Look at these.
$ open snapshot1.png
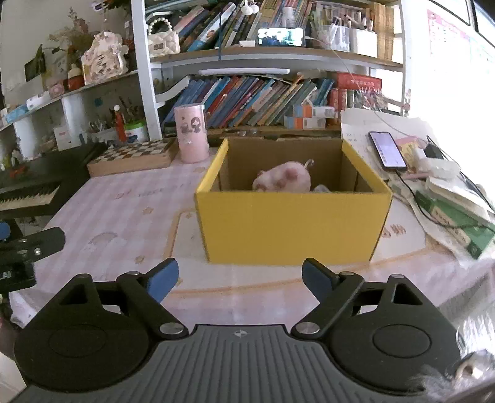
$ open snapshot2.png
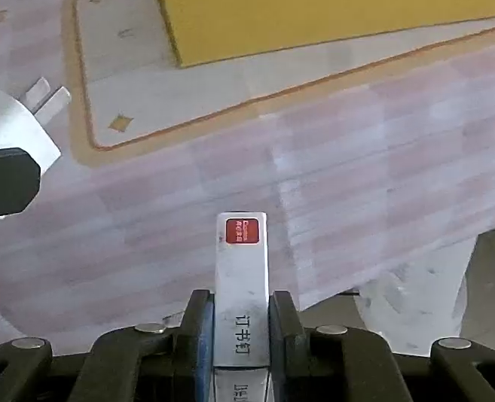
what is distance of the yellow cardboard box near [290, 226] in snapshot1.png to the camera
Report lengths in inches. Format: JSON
{"result_in": 10.6}

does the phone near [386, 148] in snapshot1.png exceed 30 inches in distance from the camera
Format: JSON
{"result": false}

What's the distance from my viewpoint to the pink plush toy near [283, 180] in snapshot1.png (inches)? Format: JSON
{"result_in": 15.7}

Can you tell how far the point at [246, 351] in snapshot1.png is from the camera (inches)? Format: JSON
{"result_in": 1.9}

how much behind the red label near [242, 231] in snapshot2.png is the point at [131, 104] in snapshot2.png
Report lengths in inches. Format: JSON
{"result_in": 6.6}

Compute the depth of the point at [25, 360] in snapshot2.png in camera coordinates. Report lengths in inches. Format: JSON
{"result_in": 3.2}

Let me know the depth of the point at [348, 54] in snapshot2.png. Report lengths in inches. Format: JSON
{"result_in": 12.7}

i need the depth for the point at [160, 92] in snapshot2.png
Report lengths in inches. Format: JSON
{"result_in": 12.8}

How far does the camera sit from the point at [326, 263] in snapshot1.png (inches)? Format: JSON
{"result_in": 11.8}

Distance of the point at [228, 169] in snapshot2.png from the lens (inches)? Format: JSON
{"result_in": 11.7}

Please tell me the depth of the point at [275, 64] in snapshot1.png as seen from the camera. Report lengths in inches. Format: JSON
{"result_in": 29.7}

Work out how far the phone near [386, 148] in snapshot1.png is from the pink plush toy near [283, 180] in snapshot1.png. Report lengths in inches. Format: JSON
{"result_in": 14.3}

